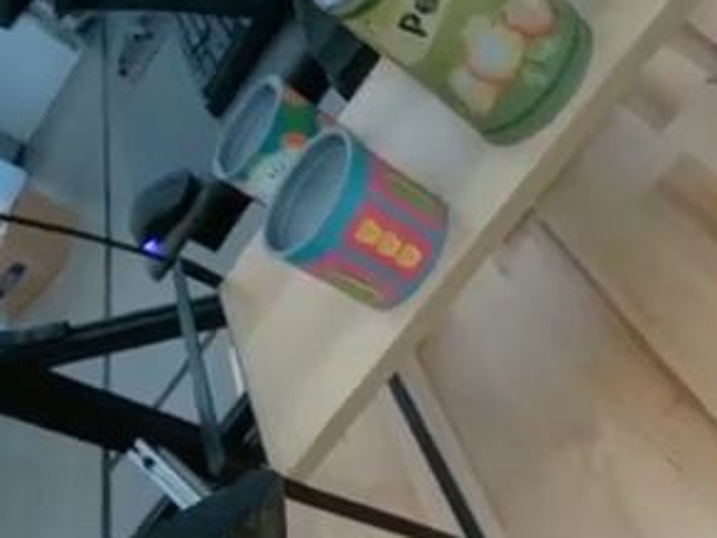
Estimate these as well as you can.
The real-world width of the can at <359, 224> is close to 79 millimeters.
Relative to the camera, the can at <359, 224> sits at a depth of 340 millimeters.
